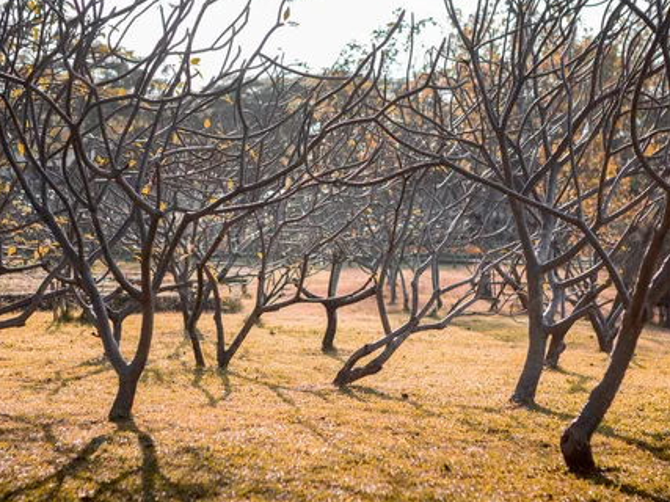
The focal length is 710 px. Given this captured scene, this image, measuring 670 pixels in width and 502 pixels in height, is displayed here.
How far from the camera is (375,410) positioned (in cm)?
987

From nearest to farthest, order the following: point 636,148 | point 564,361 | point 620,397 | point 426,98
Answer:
point 636,148, point 620,397, point 564,361, point 426,98

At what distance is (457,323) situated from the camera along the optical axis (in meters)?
25.5

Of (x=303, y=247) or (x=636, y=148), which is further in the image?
(x=303, y=247)

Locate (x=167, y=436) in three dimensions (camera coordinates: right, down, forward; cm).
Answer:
(-182, 201, 776)

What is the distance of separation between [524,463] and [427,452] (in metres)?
0.99

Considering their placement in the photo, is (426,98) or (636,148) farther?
(426,98)

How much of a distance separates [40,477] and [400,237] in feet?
28.3

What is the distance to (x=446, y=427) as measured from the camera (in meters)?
8.72

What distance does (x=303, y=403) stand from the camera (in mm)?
10164

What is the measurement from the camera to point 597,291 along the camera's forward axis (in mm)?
12356

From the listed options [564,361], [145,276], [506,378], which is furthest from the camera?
[564,361]

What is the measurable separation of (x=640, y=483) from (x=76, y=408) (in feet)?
22.1

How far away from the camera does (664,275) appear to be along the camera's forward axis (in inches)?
253

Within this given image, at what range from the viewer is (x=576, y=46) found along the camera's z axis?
65.7 feet

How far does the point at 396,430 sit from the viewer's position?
27.8ft

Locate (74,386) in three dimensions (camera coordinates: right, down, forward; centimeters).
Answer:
(-404, 210, 1113)

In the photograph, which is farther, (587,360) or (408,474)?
(587,360)

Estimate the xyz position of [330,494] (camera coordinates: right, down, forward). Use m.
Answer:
(-0.04, 2.09, 6.13)

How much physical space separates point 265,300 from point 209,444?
7703 mm

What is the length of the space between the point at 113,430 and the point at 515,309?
27.0 m

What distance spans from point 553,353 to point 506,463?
8162 millimetres

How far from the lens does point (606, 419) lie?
914cm
